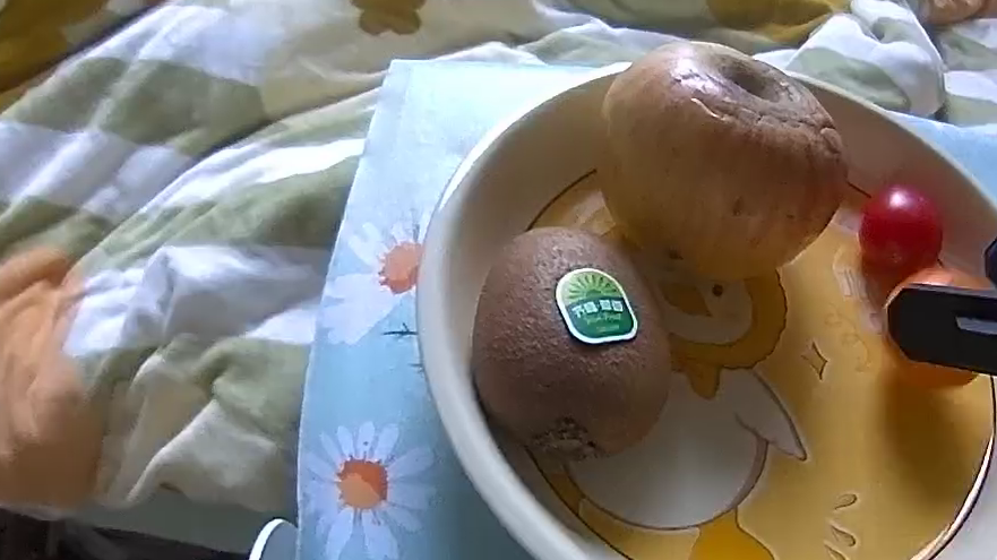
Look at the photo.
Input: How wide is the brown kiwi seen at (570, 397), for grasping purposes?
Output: 0.046 metres
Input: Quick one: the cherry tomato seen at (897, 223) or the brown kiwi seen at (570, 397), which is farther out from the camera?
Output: the cherry tomato
